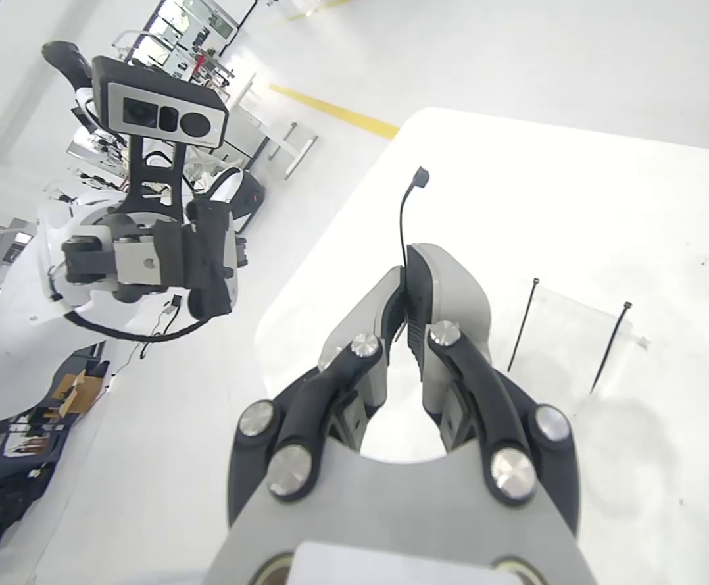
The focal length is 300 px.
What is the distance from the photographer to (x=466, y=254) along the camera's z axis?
35.9 cm

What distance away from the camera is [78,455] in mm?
3736

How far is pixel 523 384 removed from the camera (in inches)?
10.54

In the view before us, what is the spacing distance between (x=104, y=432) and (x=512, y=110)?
4418 mm

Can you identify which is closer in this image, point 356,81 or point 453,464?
point 453,464

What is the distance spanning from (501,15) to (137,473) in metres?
3.980

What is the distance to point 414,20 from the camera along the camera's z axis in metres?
2.100

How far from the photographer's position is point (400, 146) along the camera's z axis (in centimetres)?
54.1

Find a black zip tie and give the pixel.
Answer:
(421, 177)

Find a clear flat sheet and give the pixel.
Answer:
[569, 314]

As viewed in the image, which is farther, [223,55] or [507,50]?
[223,55]

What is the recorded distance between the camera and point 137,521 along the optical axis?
2386 millimetres

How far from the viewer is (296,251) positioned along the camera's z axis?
212.7 centimetres

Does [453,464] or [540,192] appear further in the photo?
[540,192]

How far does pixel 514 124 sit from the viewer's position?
1.215 feet

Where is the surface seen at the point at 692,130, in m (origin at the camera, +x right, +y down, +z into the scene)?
(1.012, -0.484, 0.677)

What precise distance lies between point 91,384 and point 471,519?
5190 millimetres

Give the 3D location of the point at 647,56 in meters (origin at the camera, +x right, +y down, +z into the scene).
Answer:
(1.056, -0.854, 0.816)

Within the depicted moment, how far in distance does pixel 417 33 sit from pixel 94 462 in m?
4.699
